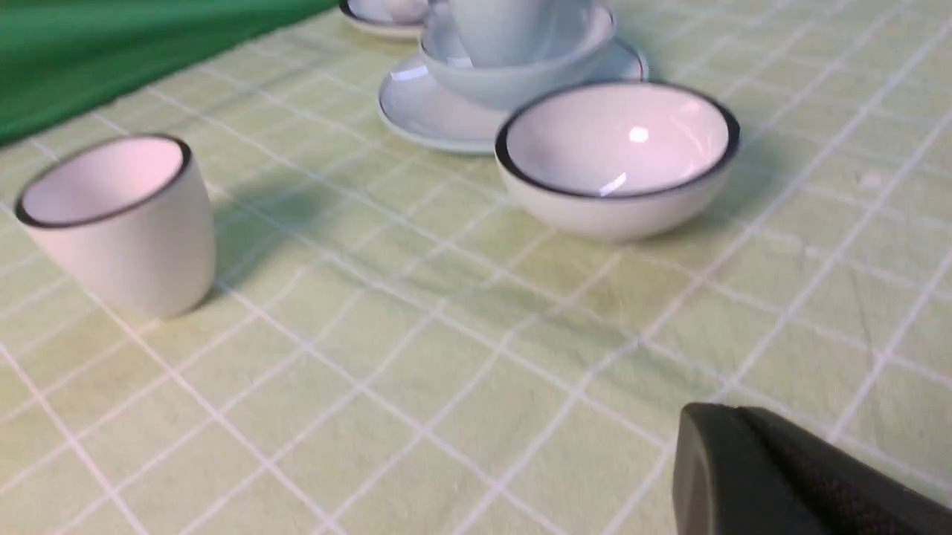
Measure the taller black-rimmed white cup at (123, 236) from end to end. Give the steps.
Real size ≈ 8.6 cm
Endpoints: (91, 147), (152, 316)
Size in the image = √((152 - 91)² + (316 - 147)²) = 180 px
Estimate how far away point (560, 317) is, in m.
0.299
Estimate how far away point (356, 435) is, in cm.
26.5
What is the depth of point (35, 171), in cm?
46.8
